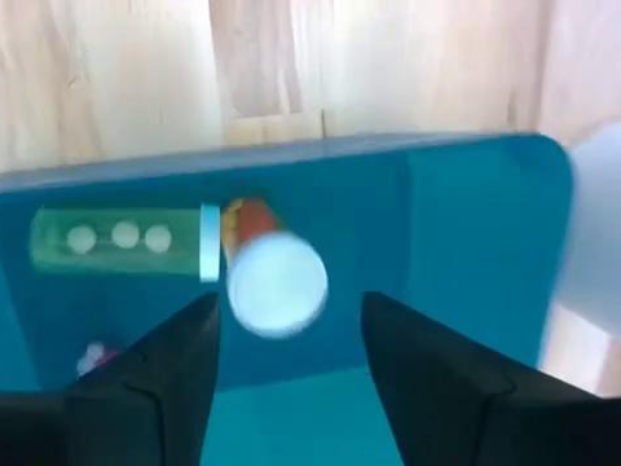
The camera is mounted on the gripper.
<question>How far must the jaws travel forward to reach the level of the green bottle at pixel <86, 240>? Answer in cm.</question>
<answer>About 4.3 cm.</answer>
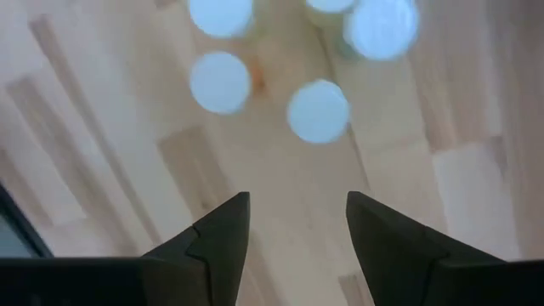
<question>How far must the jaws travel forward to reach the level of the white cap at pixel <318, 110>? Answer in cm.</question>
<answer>About 2.2 cm.</answer>
